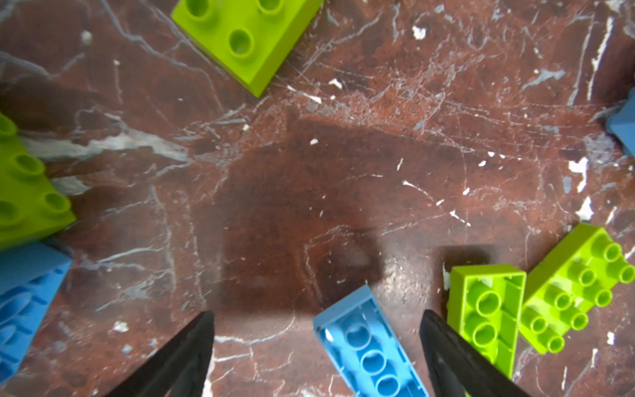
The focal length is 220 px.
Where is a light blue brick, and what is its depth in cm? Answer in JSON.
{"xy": [367, 346], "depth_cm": 11.1}
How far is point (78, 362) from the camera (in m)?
0.109
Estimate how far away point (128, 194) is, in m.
0.099
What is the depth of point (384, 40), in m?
0.098
